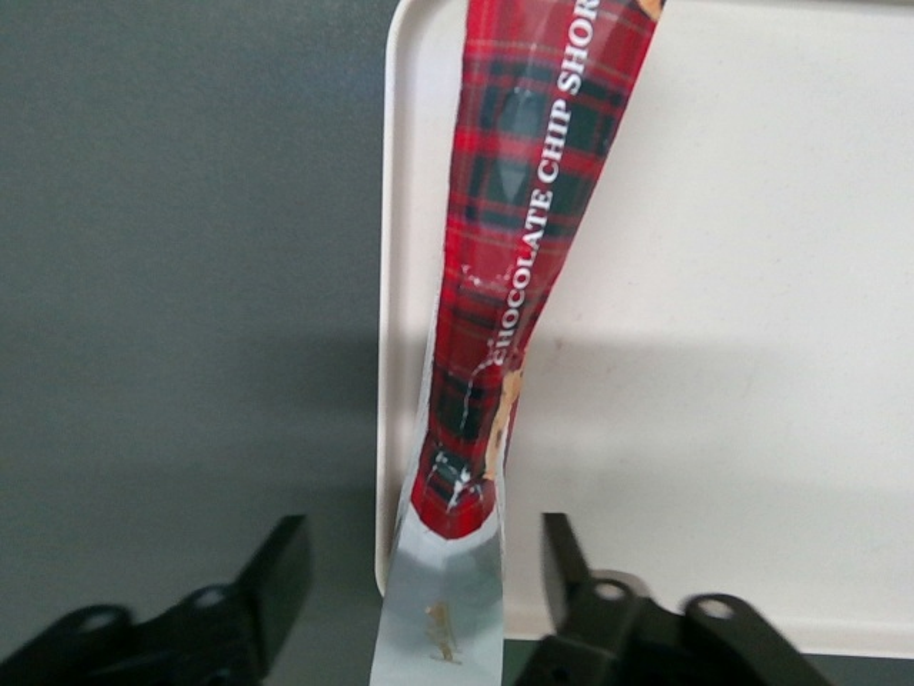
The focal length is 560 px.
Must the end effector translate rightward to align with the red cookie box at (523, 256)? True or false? True.
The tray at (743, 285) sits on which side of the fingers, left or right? Right.
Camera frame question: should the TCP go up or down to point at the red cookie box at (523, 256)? Up.
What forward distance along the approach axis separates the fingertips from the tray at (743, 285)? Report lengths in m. 0.059 meters.
